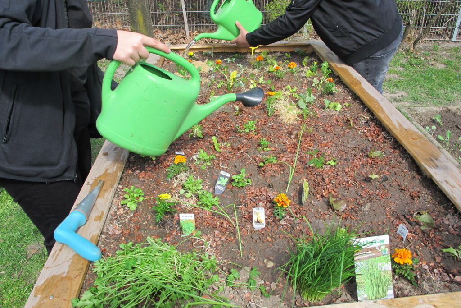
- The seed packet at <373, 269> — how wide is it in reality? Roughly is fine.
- 10 centimetres.
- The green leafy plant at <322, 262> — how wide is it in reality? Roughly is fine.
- 18 centimetres.
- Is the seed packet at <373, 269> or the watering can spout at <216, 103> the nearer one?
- The seed packet.
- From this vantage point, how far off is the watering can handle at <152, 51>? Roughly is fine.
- 129 centimetres.
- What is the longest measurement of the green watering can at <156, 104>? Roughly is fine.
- 49 centimetres.
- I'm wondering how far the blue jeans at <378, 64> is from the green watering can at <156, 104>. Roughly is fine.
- 132 centimetres.
